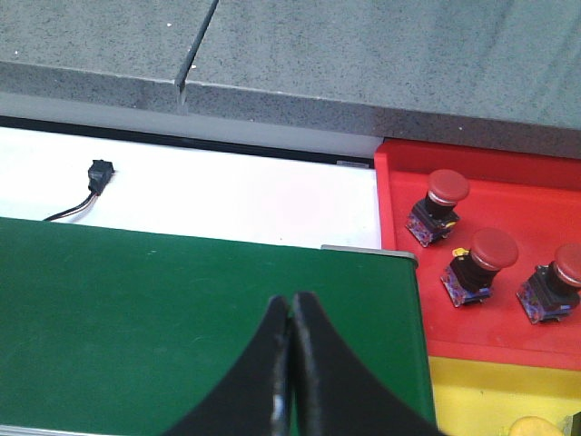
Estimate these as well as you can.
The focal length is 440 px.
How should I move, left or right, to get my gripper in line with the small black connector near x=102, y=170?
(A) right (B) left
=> B
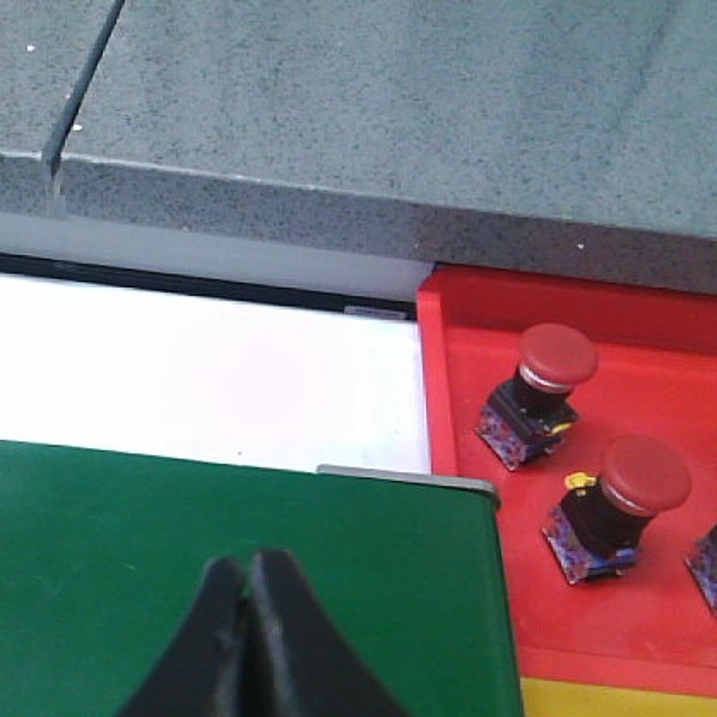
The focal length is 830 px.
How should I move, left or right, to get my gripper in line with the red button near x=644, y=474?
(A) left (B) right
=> B
